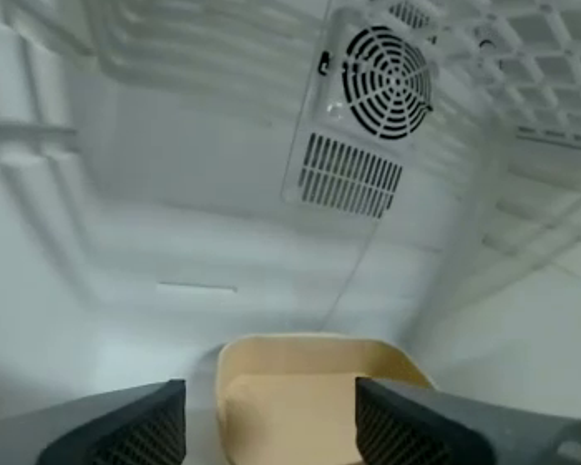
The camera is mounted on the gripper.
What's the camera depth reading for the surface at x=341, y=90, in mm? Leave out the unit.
158
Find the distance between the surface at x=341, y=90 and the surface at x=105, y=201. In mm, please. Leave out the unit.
167
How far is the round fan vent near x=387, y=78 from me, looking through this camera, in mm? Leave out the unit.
157
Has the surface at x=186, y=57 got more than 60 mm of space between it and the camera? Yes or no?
Yes
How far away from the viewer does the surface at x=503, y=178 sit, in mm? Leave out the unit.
221
